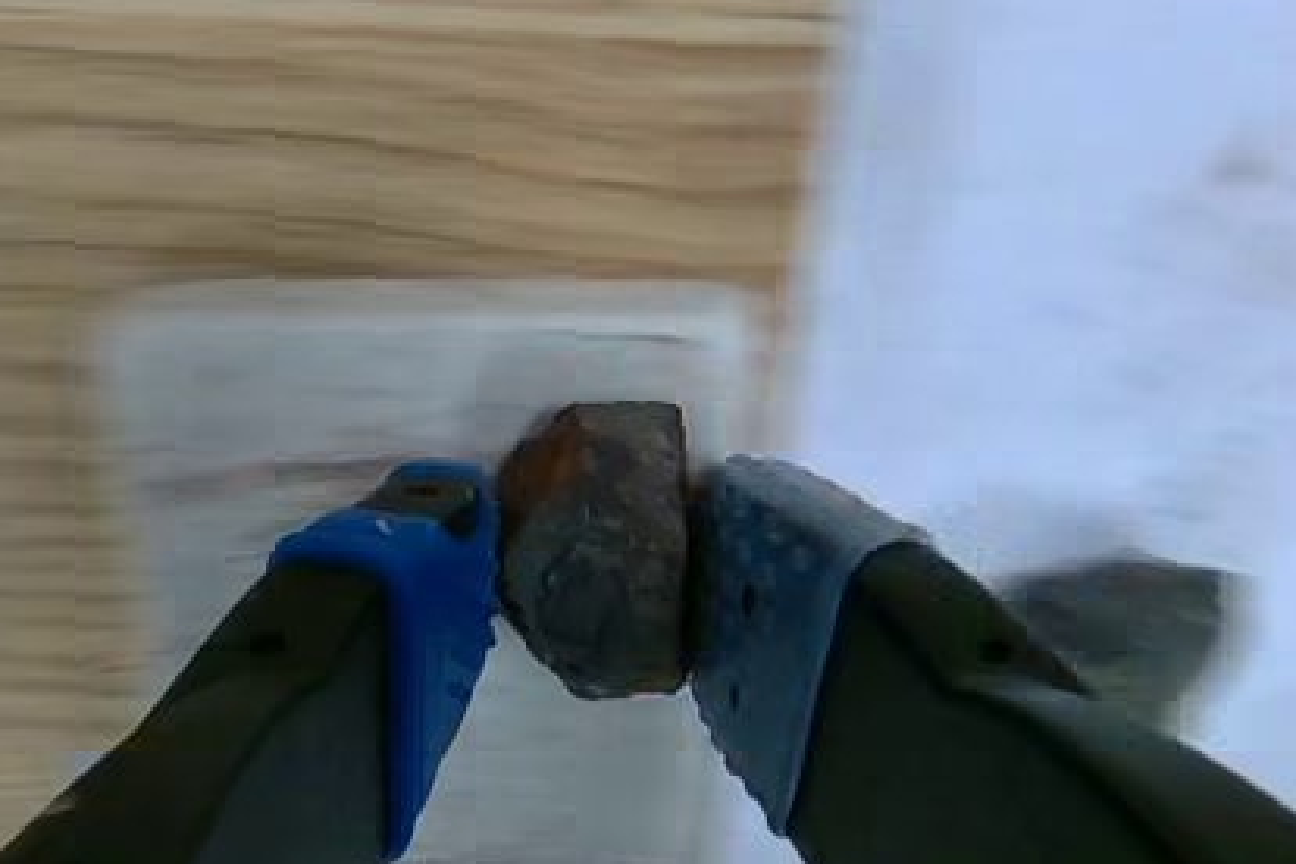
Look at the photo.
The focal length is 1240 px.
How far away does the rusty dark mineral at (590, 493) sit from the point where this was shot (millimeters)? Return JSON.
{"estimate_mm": 127}
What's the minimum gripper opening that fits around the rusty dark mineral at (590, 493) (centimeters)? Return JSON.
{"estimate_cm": 1.9}
